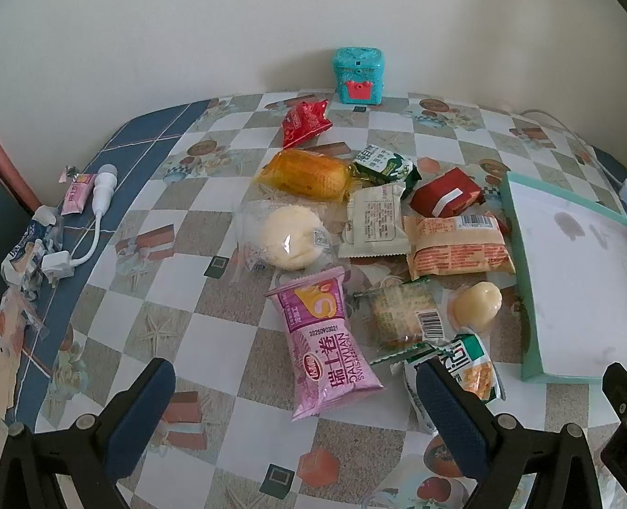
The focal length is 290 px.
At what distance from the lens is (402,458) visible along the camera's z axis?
15.8 cm

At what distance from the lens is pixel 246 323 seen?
232 millimetres

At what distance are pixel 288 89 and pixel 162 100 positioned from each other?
304 mm

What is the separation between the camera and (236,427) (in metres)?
0.181

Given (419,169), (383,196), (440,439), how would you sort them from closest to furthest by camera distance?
1. (440,439)
2. (383,196)
3. (419,169)

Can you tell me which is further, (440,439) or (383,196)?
(383,196)

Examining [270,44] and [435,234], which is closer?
[435,234]

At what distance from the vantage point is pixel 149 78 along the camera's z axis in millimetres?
480

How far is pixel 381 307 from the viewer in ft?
0.649

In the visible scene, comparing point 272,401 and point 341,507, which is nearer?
point 341,507

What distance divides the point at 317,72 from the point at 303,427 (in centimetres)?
54.0

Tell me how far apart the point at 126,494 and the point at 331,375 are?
0.711 feet

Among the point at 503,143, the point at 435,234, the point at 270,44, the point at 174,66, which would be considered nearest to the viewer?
the point at 435,234

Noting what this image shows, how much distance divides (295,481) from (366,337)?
0.124m

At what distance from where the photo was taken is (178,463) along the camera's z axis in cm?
16.2

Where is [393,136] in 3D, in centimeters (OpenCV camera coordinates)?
(11.3, -16.5, 36.3)

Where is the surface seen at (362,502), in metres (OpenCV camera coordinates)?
(0.038, 0.169, 0.140)

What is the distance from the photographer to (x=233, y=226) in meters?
0.296

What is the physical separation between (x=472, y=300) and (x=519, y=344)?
7.3 centimetres

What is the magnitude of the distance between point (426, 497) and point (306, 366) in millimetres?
137

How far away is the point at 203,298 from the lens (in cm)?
24.9

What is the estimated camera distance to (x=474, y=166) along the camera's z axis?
31.8 cm

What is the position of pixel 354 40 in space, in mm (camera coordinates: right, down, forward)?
(77, -373, 389)
